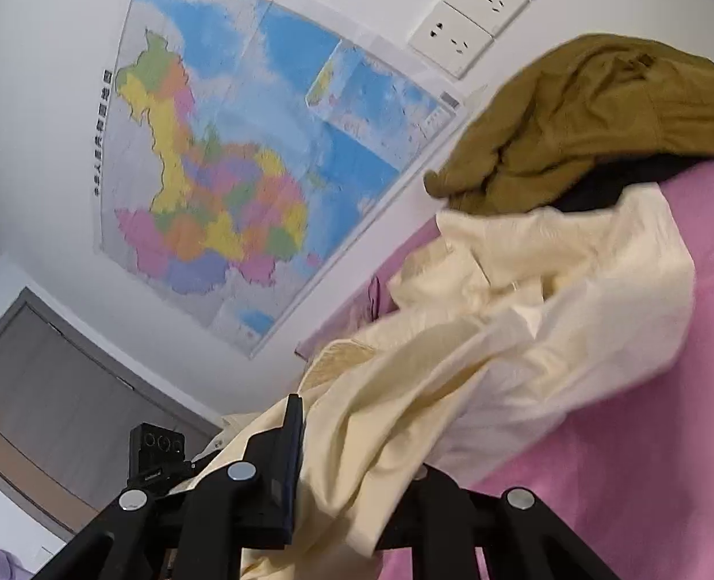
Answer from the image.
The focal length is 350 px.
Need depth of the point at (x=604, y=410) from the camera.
20.1 centimeters
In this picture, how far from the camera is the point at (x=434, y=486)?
7.5 centimeters
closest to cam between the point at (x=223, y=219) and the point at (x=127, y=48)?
The point at (x=127, y=48)
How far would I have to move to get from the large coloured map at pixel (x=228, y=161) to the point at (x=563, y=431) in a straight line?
66.9 centimeters
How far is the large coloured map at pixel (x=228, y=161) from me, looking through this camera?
62.4 centimeters
